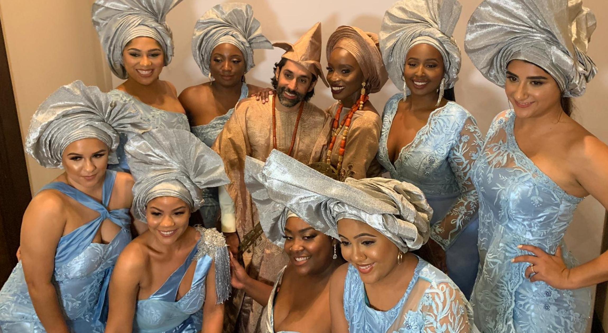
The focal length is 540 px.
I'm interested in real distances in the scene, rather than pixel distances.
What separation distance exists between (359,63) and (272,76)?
3.93 feet

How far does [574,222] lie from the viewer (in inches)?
137

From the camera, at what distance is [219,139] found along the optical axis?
277cm

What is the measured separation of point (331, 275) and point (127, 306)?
875mm

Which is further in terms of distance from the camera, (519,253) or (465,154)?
(465,154)

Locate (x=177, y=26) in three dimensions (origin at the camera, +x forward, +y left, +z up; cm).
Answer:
(380, 89, 99)

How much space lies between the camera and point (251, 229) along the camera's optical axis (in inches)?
108

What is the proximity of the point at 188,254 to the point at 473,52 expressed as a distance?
150 cm

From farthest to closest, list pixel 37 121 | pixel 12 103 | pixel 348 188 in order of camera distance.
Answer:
pixel 12 103 → pixel 37 121 → pixel 348 188

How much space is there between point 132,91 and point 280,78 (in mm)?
811

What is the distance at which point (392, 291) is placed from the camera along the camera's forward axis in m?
1.95

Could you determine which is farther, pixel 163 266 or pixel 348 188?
pixel 163 266

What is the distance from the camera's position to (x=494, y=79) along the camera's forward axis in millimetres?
2211

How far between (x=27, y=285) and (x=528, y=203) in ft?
6.91

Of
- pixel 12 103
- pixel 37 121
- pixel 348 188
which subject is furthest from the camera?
pixel 12 103

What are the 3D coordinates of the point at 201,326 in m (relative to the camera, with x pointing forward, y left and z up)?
(2.56, 0.49, -0.76)

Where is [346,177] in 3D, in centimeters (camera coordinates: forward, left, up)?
(212, -17, -5)

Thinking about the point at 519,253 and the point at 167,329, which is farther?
the point at 167,329

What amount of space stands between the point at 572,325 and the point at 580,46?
1.05m

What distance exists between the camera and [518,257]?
206cm

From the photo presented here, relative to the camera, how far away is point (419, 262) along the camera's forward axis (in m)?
1.98

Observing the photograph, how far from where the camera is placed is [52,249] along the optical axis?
7.54ft

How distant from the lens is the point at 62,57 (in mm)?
3480
